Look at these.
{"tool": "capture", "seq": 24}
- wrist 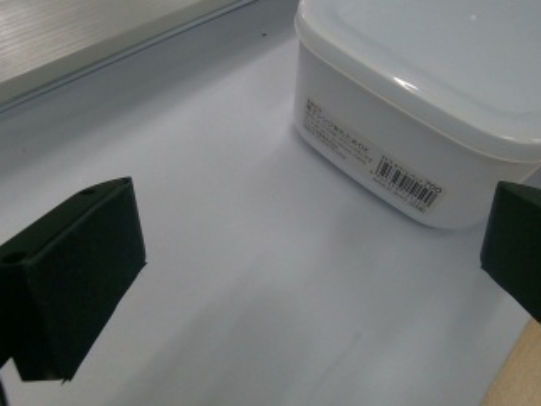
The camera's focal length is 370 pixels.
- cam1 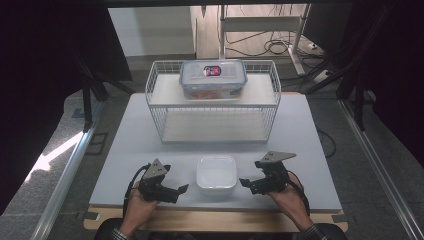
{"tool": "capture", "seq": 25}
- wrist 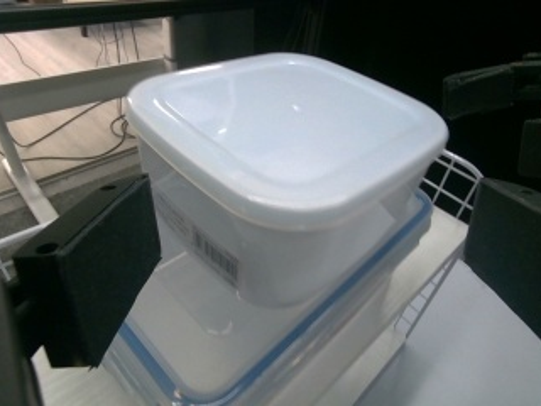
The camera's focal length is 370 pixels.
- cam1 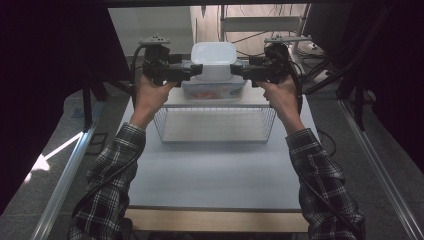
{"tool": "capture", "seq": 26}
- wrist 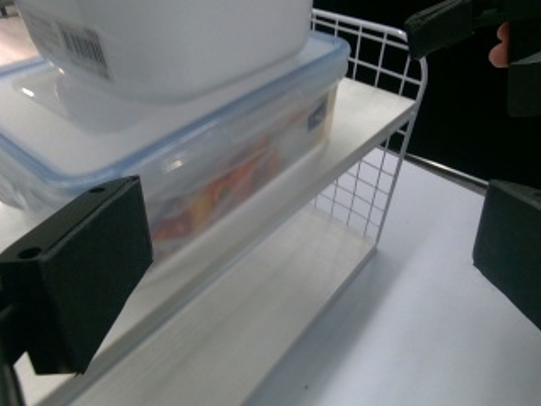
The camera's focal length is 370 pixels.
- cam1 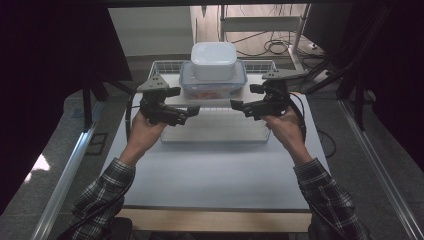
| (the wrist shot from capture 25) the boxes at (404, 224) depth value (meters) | 0.213 |
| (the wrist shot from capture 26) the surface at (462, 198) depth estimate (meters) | 0.528 |
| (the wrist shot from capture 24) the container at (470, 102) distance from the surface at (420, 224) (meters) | 0.066 |
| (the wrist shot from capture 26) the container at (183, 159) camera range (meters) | 0.150 |
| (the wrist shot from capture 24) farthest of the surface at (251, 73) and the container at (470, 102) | surface at (251, 73) |
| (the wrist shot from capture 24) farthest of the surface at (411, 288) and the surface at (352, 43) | surface at (411, 288) |
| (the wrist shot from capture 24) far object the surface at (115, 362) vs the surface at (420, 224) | surface at (420, 224) |
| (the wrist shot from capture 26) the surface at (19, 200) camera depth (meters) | 0.155 |
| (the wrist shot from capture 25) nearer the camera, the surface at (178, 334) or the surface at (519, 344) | surface at (178, 334) |
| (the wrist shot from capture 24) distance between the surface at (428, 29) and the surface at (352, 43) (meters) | 0.031 |
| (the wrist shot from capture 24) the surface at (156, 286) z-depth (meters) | 0.142 |
